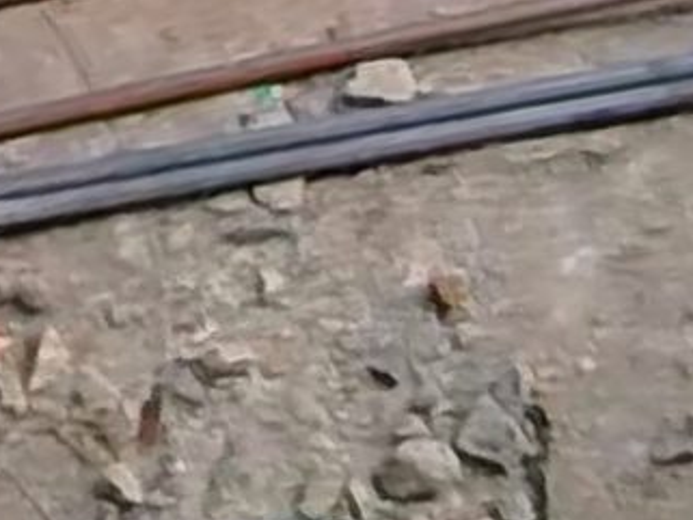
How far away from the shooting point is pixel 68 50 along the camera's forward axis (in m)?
0.591

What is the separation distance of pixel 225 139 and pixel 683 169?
156mm

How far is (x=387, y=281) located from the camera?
0.553m

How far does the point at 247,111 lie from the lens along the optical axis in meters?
0.572

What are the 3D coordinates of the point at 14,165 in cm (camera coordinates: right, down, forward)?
(-11.2, -3.2, 56.8)

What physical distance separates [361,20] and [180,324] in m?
0.126

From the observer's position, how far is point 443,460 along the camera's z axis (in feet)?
1.745

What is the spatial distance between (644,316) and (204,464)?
15.1 cm

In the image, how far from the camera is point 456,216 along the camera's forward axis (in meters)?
0.555

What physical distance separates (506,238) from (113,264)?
0.431 ft

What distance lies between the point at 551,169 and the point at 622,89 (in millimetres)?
36

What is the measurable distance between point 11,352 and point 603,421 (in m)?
0.195

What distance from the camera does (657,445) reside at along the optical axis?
0.534 m

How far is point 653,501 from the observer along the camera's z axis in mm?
532

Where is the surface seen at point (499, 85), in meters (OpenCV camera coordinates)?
(0.052, -0.060, 0.568)

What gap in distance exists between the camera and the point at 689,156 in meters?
0.567

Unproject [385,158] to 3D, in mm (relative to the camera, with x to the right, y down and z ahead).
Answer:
(13, -34, 564)

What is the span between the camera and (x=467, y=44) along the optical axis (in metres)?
0.577
